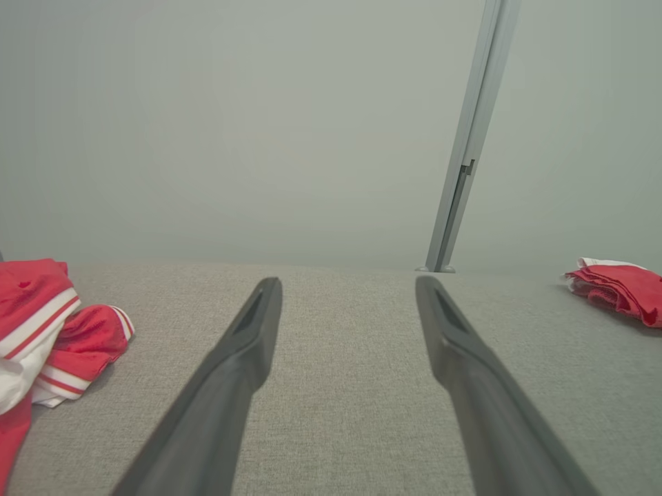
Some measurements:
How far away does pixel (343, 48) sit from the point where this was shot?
About 62.3 centimeters.
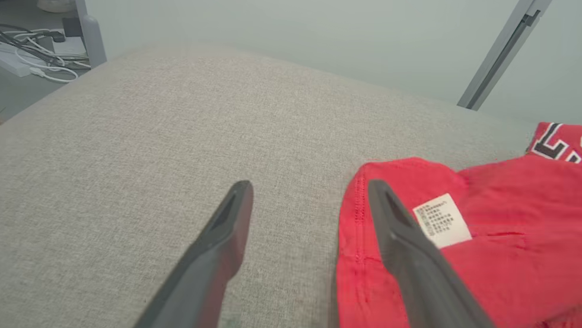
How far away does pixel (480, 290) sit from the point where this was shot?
About 15.7 centimeters.
